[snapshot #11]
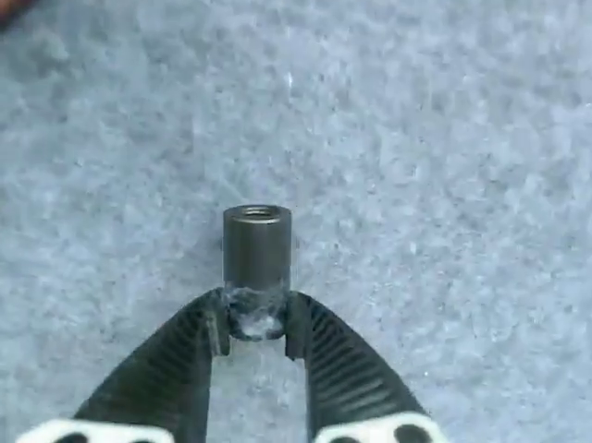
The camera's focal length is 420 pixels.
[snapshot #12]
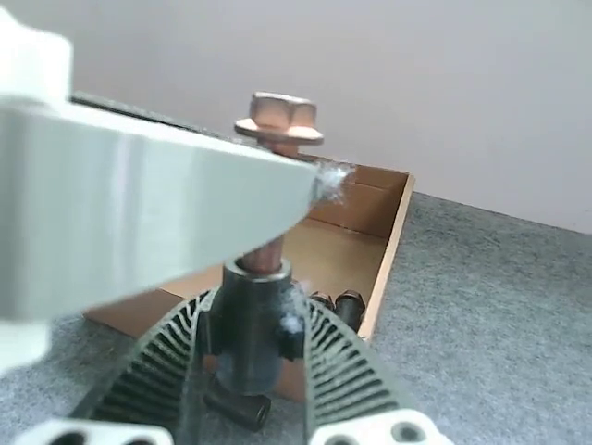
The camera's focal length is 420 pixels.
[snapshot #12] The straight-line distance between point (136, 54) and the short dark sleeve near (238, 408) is 44.3 cm.
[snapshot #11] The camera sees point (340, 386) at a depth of 8.7 cm.
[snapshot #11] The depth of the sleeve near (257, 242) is 10.4 cm.
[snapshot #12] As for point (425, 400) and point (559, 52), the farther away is point (559, 52).
